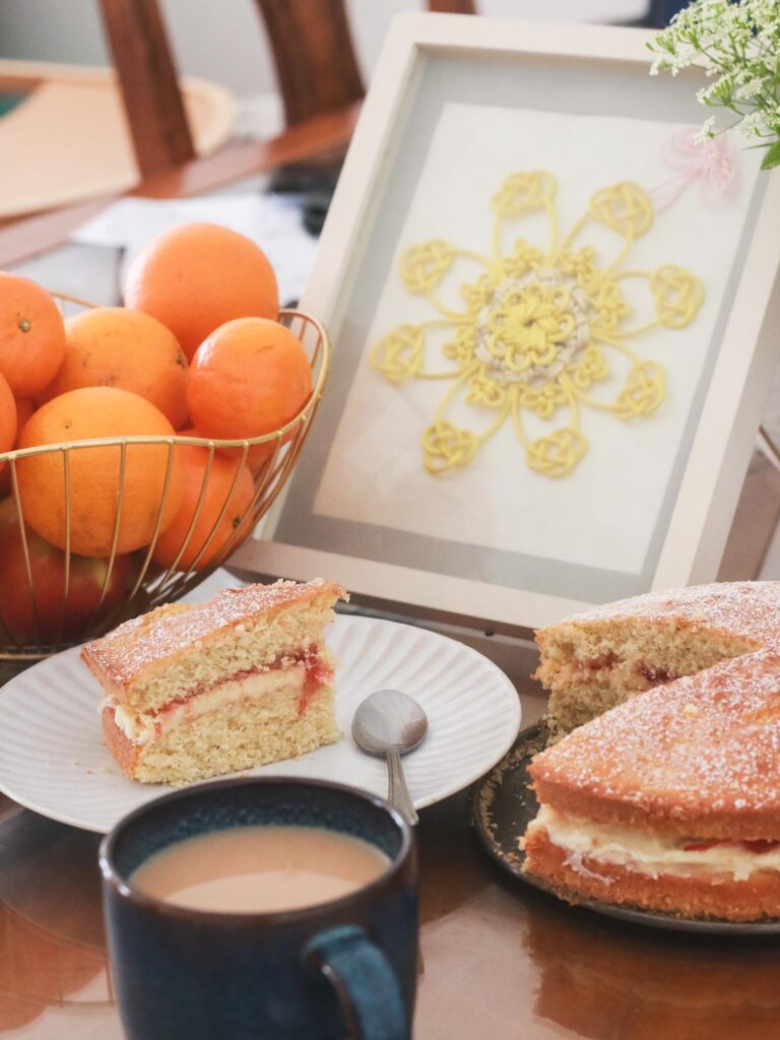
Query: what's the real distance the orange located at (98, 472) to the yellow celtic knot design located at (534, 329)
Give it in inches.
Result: 9 inches
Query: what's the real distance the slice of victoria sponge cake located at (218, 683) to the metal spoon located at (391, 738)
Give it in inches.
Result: 3 inches
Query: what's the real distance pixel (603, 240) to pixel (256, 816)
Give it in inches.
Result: 17 inches
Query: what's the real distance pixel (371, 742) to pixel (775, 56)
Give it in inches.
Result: 13 inches
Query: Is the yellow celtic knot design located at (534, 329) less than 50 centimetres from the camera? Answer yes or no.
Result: no
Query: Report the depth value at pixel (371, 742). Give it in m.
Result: 0.77 metres
